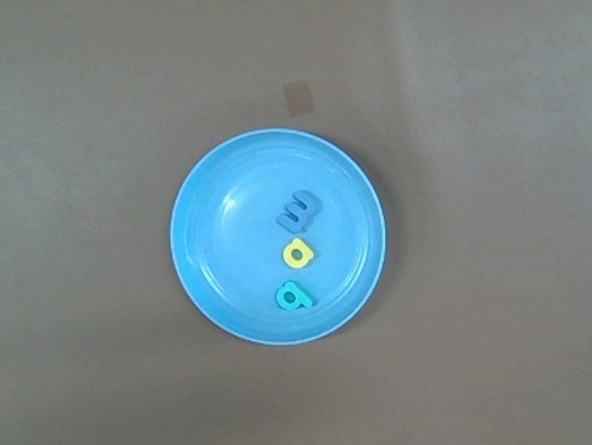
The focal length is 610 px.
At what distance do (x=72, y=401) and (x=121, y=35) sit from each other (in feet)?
1.19

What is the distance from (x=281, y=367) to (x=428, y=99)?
0.29 metres

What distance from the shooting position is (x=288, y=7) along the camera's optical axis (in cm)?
57.2

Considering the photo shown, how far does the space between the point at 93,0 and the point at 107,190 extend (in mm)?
176

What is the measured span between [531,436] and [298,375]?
9.31 inches

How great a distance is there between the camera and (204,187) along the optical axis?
578 millimetres

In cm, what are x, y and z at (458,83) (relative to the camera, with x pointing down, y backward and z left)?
(-12.7, -55.4, -14.9)

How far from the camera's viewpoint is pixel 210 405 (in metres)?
0.60

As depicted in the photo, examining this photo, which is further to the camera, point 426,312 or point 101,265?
point 101,265

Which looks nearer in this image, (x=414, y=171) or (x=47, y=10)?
(x=414, y=171)

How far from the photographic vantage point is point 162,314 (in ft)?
1.99

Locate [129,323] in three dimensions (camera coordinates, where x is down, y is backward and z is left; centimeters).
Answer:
(10.0, -61.2, 16.3)

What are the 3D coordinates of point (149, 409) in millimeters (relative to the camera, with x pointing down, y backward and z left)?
(188, -615, 146)

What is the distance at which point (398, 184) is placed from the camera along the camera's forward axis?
1.858ft

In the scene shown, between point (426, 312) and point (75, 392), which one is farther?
point (75, 392)

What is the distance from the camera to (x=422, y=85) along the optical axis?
0.56 m

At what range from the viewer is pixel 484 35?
0.55m

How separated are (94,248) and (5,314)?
0.380ft

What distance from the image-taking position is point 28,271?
623 mm

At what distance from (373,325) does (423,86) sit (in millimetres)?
229

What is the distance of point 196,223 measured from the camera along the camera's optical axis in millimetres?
582
